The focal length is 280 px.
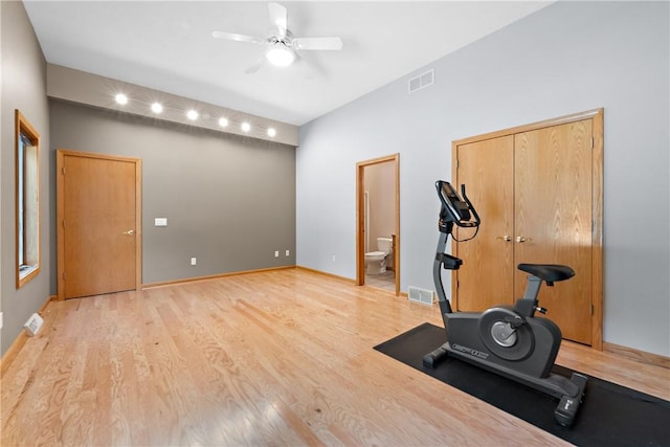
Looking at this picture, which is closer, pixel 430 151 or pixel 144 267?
pixel 430 151

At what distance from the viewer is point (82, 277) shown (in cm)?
393

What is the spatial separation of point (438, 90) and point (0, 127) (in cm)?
411

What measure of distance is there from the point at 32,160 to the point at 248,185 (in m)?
2.89

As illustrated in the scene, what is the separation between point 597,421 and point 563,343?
1.14 metres

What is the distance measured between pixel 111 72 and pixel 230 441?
4.60 meters

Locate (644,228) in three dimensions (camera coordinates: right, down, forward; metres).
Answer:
(2.37, 0.04, 2.16)

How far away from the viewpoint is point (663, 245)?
209cm

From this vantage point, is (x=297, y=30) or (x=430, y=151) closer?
(x=297, y=30)

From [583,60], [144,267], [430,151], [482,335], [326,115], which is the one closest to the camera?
[482,335]

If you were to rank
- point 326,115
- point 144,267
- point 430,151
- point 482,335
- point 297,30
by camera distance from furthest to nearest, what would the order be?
point 326,115 → point 144,267 → point 430,151 → point 297,30 → point 482,335

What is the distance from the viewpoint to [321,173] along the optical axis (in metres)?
5.40

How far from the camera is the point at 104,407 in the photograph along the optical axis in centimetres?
166

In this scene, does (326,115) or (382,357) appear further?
(326,115)

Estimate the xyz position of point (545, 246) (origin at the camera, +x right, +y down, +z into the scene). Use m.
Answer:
(1.98, 0.22, 2.64)

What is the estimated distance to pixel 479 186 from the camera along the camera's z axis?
10.2 feet

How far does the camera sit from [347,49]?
3.24 m

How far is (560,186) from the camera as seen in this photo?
2557 mm

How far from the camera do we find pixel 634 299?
2213 mm

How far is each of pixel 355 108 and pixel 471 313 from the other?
365cm

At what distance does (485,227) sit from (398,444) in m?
2.37

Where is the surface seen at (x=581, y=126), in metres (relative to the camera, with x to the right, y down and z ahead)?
(2.14, -0.84, 2.44)

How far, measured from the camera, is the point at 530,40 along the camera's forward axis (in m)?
2.70
